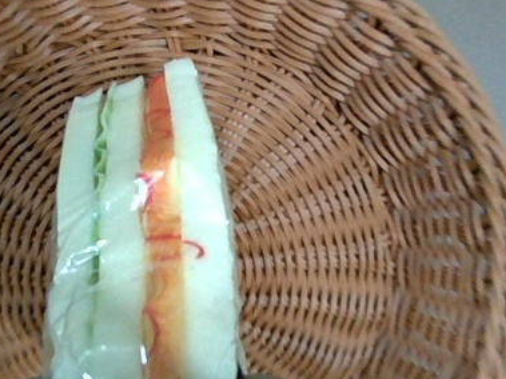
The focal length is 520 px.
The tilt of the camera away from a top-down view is 8°.
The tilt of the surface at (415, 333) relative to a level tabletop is 51°.
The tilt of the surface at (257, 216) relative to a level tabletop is 6°.
